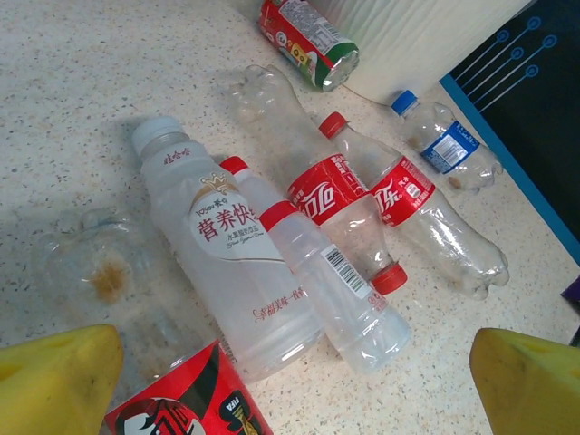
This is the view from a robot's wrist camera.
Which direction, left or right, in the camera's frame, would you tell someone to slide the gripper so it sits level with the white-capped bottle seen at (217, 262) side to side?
Left

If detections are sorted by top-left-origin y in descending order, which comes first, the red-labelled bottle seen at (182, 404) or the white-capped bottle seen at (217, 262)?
The red-labelled bottle

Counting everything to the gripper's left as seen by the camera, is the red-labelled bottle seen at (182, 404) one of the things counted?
Yes

